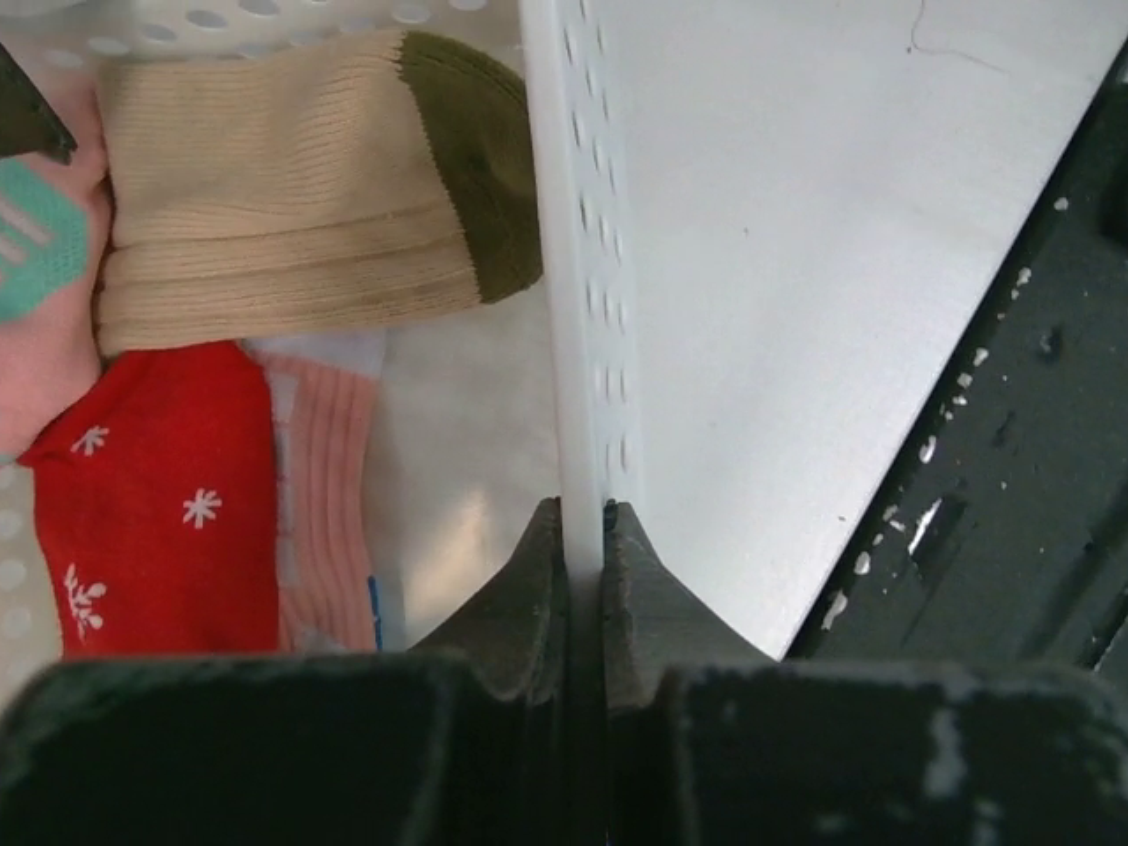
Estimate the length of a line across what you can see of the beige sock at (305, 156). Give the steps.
Real span ≈ 6.8 cm
Opposite edges: (294, 48), (324, 330)
Apparent span = √((324 − 294)² + (330 − 48)²) = 284 px
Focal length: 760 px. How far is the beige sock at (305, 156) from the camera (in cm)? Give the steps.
Depth = focal length × real span ÷ apparent span = 760 × 6.8 ÷ 284 = 18.2 cm
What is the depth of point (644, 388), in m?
0.203
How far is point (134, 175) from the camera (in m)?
0.186
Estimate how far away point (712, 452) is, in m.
0.202
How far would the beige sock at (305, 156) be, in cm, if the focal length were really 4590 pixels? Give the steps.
Depth = focal length × real span ÷ apparent span = 4590 × 6.8 ÷ 284 = 109.9 cm
